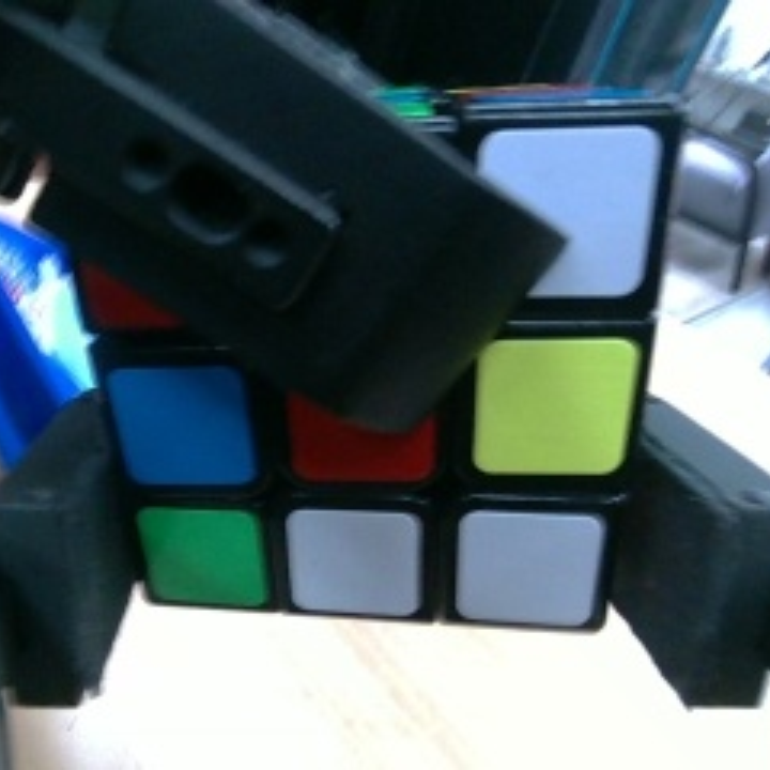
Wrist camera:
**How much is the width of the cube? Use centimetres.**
Something like 1.7 centimeters.

